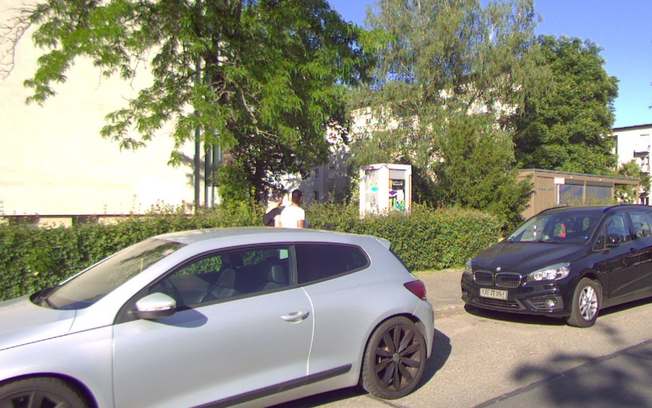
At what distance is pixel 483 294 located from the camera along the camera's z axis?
22.4 ft

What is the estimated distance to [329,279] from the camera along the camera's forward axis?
3.96 m

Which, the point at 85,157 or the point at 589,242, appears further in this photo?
the point at 85,157

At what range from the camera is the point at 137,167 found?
704 inches

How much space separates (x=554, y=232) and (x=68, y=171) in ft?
48.1

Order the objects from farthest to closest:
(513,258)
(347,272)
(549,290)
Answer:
(513,258) > (549,290) > (347,272)

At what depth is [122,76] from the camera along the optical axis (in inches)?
582

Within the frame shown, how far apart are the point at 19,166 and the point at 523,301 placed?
15.1 m

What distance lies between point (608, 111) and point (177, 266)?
38.3 meters

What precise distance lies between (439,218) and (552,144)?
26.3 metres

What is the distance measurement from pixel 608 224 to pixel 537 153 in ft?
94.7

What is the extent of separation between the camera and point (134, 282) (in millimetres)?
3244

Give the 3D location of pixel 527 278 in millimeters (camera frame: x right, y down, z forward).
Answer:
(2661, 940, 6597)

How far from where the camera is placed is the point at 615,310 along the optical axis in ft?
24.8

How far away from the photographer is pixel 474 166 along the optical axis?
864 inches

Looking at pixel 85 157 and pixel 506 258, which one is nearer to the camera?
pixel 506 258

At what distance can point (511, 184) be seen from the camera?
71.9 ft

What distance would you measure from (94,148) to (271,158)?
3081cm

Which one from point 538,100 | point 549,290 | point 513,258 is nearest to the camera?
point 549,290

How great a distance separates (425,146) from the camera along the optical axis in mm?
28242

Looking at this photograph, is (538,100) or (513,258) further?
(538,100)

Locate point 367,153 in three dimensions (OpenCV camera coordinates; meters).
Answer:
(2.33, -2.67, 28.11)

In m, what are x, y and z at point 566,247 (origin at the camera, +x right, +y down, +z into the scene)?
(3.30, 0.57, 6.83)
